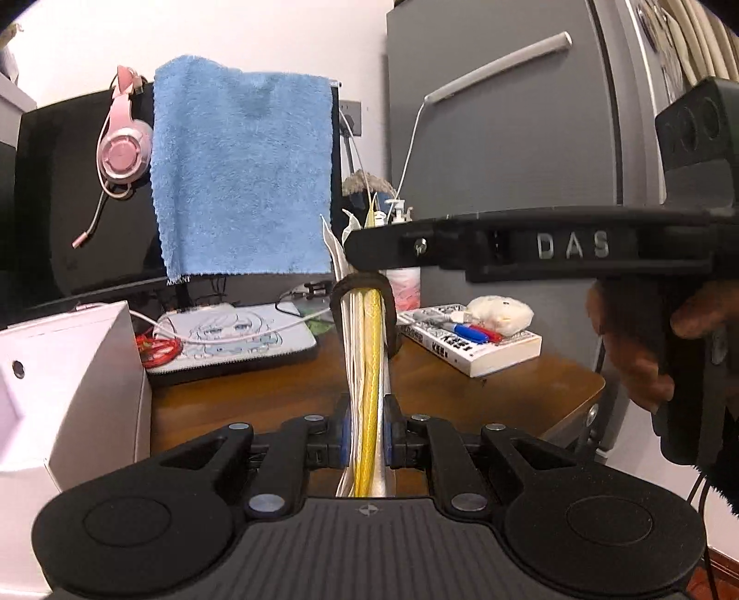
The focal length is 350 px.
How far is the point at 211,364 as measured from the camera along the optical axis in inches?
14.30

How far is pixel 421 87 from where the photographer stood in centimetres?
53.9

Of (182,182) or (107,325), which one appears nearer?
(107,325)

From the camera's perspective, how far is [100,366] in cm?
17.3

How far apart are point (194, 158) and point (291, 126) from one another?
0.585 feet

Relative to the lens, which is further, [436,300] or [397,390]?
[436,300]

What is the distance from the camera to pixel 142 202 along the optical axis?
1.383 feet

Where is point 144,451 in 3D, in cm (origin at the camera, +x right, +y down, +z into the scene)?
(-18.4, 10.5, 22.1)

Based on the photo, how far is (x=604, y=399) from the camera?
13.89 inches

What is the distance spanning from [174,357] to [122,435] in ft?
0.669

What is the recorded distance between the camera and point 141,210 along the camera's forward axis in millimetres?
426

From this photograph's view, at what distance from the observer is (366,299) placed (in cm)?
14.8

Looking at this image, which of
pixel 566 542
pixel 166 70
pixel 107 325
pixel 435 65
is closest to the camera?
pixel 566 542

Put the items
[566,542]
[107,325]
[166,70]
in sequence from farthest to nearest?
[166,70], [107,325], [566,542]

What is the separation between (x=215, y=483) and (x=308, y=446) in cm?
3.2

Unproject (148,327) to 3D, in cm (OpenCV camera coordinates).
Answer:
(-37.2, 0.8, 48.9)

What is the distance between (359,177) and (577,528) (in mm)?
676

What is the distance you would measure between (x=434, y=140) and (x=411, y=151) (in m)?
0.073

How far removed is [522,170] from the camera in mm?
415

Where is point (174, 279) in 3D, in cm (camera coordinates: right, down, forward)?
(-28.1, -6.1, 43.4)

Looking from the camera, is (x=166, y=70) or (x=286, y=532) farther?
(x=166, y=70)

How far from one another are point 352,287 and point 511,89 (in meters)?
0.447

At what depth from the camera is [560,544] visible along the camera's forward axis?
0.043 metres
